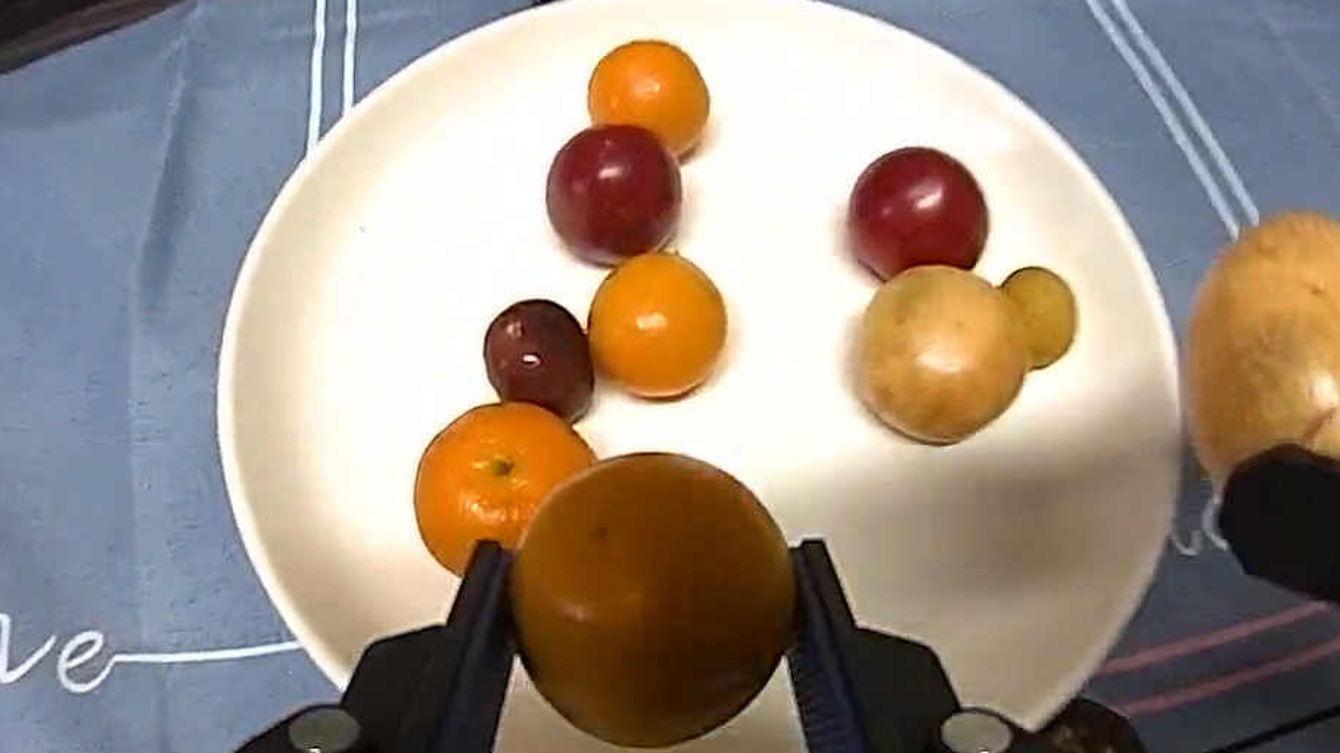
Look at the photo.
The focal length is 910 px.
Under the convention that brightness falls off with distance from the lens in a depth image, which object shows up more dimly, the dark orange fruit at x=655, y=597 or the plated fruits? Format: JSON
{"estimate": "the plated fruits"}

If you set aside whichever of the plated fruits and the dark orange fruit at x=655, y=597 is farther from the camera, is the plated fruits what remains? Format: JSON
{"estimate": "no"}

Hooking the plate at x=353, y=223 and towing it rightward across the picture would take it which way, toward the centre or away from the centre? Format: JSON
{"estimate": "toward the centre"}

